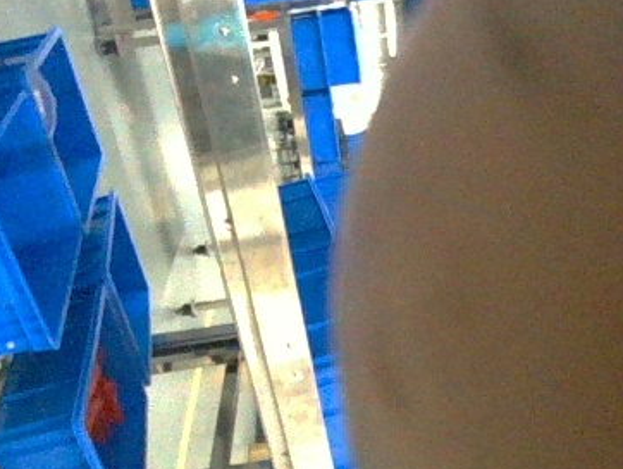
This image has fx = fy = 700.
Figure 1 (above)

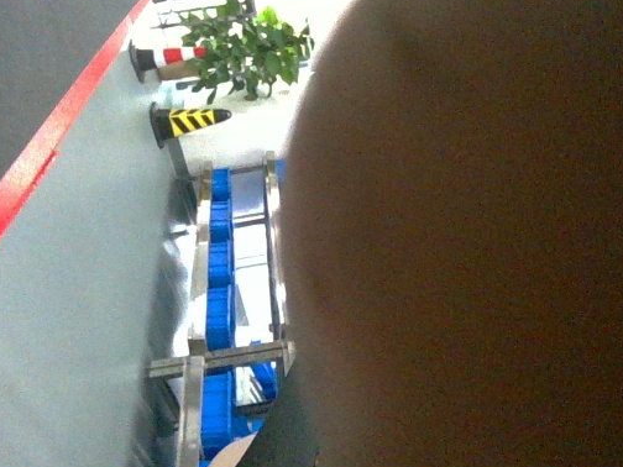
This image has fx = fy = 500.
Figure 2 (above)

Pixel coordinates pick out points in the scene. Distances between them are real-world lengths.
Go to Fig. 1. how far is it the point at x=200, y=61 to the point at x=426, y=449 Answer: Around 83.3 centimetres
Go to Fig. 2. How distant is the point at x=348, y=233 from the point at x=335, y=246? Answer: Around 0.3 centimetres
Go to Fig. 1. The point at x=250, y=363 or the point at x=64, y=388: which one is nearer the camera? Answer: The point at x=250, y=363
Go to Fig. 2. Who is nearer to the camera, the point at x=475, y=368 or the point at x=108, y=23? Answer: The point at x=475, y=368
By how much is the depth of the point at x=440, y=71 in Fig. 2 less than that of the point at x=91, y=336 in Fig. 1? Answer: 134.3 centimetres
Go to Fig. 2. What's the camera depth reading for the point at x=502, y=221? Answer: Around 5.9 centimetres
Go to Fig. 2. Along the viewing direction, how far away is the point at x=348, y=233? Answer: Around 7.1 centimetres
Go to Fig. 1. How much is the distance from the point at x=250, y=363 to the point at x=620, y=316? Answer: Around 105.8 centimetres
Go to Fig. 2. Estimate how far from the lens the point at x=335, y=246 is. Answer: Around 7.3 centimetres
